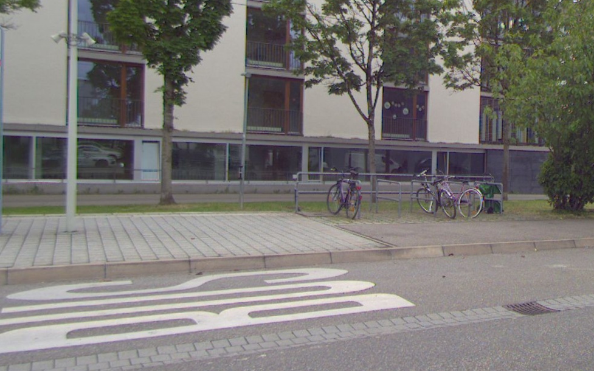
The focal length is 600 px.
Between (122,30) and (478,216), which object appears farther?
(122,30)

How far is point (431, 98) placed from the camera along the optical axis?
29.0 metres

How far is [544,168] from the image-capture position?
51.1ft

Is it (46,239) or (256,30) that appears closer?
(46,239)

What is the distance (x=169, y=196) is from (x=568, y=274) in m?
15.0

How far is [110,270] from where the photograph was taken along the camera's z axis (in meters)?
7.94

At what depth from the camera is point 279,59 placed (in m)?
29.3

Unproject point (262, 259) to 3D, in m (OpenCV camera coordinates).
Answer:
(-0.44, 0.98, 8.62)

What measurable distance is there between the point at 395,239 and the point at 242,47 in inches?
699

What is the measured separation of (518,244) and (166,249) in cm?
586

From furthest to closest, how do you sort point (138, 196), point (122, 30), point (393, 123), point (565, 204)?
point (393, 123)
point (138, 196)
point (122, 30)
point (565, 204)

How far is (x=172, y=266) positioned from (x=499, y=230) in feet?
19.5

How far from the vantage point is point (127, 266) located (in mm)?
8038

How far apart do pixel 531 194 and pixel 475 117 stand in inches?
279

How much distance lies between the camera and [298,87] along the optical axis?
26823mm

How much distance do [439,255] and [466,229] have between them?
2.05 meters

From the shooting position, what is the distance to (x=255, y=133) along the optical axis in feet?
81.4

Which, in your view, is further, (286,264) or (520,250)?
(520,250)

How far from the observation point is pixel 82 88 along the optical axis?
26573mm

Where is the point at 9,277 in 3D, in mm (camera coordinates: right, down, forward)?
(-3216, 1000, 7655)

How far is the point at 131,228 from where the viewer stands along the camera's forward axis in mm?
10592

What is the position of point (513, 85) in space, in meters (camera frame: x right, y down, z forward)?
(5.45, -2.43, 14.42)

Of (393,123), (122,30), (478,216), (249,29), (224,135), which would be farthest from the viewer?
(393,123)
